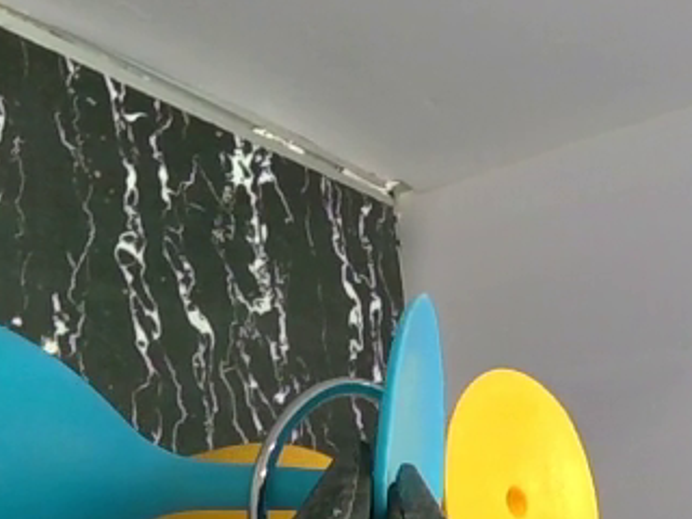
- Say the depth of the spot at pixel 334,85. I need it in centimetres. Return JSON.
- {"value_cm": 76.4}
- I'd like to know the distance between the spot at pixel 115,334 and the spot at pixel 407,290. I need it in centimetres. Return JSON.
- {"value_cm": 44.4}
- I'd like the distance from the camera to the spot at pixel 115,334. I need it in centimetres. Return JSON.
- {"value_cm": 57.7}
